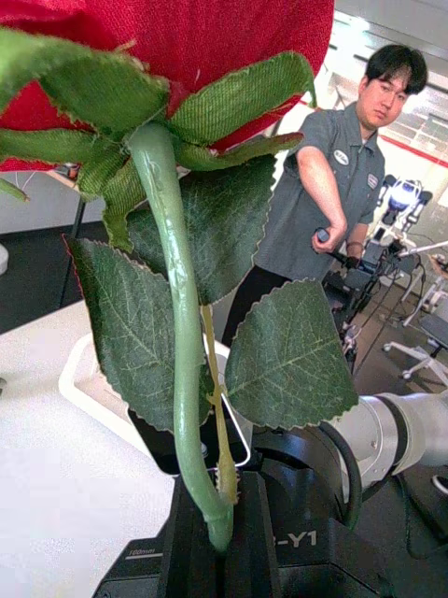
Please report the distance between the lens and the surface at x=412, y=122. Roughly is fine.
Estimated at 5.2 m.

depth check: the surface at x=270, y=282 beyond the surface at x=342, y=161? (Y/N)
Y

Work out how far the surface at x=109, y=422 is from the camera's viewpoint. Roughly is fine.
Maybe 0.6 m.

